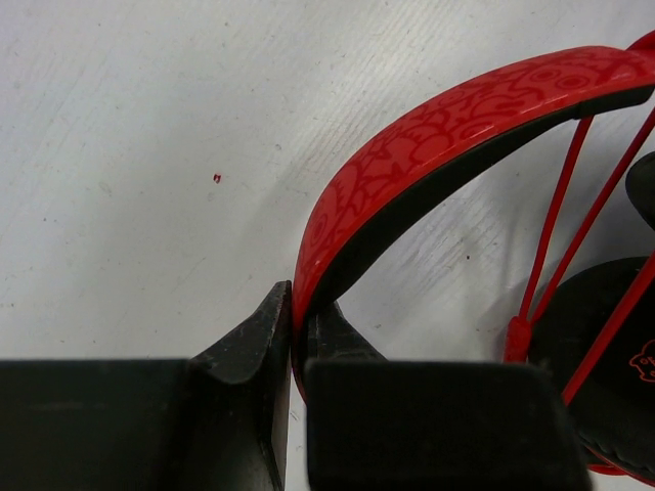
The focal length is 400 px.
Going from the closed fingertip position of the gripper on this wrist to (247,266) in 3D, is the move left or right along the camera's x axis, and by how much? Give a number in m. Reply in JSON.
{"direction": "left", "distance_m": 0.031}

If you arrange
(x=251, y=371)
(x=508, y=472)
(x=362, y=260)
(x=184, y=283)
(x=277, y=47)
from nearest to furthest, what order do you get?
(x=508, y=472) < (x=251, y=371) < (x=362, y=260) < (x=277, y=47) < (x=184, y=283)

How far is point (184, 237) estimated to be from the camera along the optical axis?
0.655 ft

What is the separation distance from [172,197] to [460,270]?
0.471 ft

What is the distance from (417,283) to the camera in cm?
19.4

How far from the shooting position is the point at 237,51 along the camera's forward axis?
0.596 ft

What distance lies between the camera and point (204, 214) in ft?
0.645

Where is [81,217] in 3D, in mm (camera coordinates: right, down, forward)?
(-121, -16, 202)

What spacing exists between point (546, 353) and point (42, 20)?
0.268m

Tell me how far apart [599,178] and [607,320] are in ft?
0.218

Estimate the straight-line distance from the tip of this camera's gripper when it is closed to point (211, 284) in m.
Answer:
0.073

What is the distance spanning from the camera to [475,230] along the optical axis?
188 millimetres

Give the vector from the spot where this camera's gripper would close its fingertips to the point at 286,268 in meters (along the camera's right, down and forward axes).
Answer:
(-0.011, -0.007, 0.049)

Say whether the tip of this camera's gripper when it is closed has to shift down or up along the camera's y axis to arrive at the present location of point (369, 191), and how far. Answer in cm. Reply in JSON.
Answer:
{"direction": "up", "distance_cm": 3.0}

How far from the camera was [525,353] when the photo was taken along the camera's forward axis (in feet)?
0.556

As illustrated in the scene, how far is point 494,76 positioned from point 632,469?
0.143 meters

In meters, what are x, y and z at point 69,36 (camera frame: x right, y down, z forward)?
(-0.118, -0.100, 0.186)

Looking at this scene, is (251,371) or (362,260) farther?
(362,260)

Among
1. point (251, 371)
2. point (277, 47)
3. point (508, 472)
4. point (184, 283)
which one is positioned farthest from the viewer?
point (184, 283)

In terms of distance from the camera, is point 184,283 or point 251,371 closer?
point 251,371

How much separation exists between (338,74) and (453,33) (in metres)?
0.053

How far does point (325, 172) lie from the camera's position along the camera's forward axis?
0.618ft

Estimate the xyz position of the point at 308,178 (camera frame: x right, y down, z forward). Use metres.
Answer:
(-0.005, -0.033, 0.189)

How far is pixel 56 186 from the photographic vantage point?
7.88 inches

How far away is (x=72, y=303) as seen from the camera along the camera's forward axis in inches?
8.31

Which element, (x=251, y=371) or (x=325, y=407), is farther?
(x=251, y=371)

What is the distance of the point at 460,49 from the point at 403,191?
0.120 m
